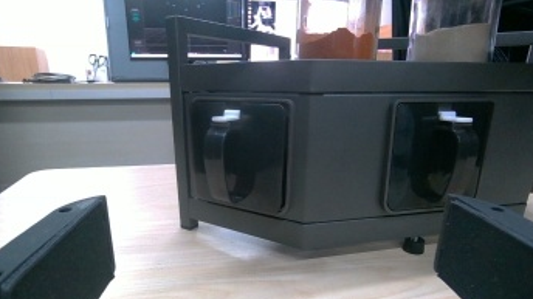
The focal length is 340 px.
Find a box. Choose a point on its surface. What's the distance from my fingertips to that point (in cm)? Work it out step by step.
Where the fingertips would meet: at (268, 207), depth ≈ 11.4 cm
Box: at (344, 144), depth ≈ 22.1 cm
Ahead = object depth − fingertip depth = 22.1 − 11.4 = 10.7 cm
Right of the fingertips ≈ 5.9 cm
Down from the fingertips ≈ -3.4 cm
Distance = √(ahead² + right² + down²) = √(10.7² + 5.9² + (-3.4)²) = 12.7 cm
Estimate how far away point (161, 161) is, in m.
1.619
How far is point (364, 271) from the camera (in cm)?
23.7
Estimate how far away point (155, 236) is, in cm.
28.3
